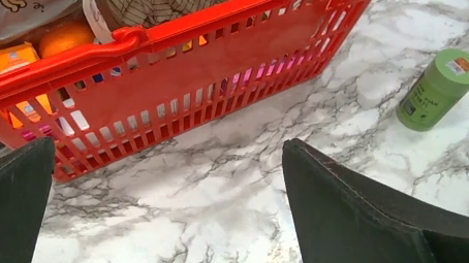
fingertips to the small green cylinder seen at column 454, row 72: 16in
